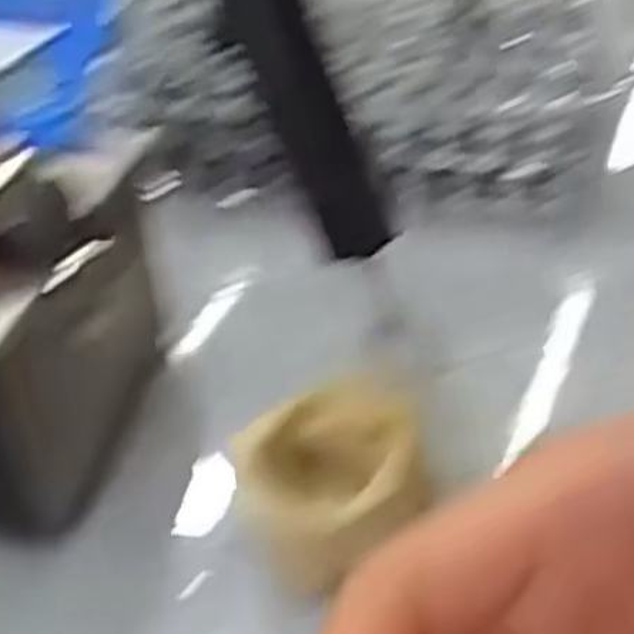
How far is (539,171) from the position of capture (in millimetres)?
481

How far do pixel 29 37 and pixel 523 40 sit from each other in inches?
13.44

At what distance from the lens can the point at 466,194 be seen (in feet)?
1.588

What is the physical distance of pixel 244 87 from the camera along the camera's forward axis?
1.698 ft

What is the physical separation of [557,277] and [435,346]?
0.249 ft

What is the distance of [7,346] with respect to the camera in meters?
0.300

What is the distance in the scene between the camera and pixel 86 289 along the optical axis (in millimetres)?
346

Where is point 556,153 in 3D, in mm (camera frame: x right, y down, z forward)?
(109, -73, 484)

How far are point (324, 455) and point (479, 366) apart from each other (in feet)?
0.328

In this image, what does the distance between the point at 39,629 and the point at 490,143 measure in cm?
30.1

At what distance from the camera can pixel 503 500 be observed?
16.0 centimetres

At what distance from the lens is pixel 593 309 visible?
0.416 m

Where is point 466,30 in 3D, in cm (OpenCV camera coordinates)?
(8.0, -14.9, 57.4)

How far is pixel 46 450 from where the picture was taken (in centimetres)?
32.6

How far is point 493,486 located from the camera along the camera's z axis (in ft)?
0.535

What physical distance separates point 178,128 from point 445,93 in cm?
13.1

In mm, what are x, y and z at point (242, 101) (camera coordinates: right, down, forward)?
(-35, -100, 511)

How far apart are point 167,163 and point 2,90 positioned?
0.170 meters
